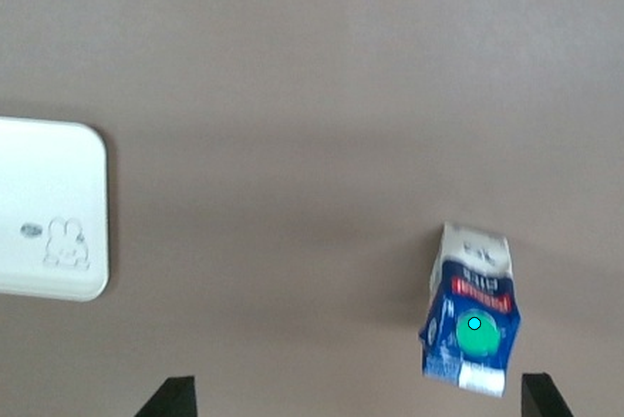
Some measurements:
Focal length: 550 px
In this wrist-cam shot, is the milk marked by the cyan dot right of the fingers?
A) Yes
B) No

A

